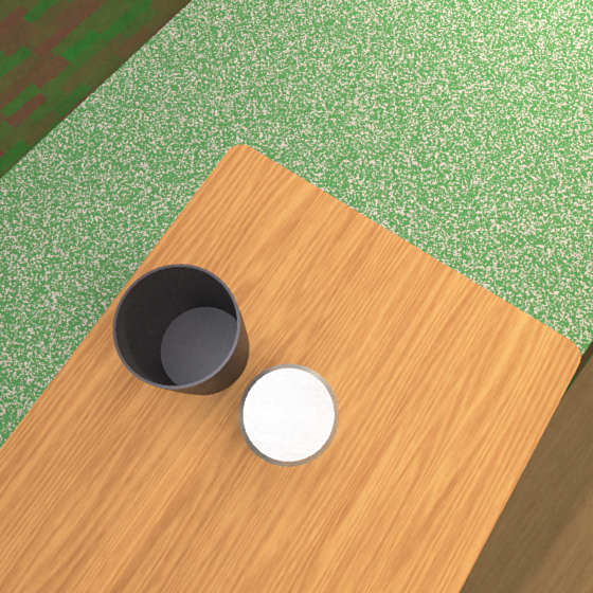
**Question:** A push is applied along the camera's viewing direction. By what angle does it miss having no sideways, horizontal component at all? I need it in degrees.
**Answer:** 14 deg.

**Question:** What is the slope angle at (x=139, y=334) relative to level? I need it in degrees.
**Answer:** 89 deg.

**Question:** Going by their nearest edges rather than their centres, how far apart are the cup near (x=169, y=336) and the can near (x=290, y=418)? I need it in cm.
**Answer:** 2.0 centimetres.

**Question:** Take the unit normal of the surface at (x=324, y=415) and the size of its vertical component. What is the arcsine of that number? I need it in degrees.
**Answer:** 90 deg.

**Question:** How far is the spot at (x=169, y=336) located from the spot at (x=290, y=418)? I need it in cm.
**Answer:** 17.6 centimetres.

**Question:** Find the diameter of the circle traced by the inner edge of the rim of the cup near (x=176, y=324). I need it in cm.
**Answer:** 8.8 centimetres.

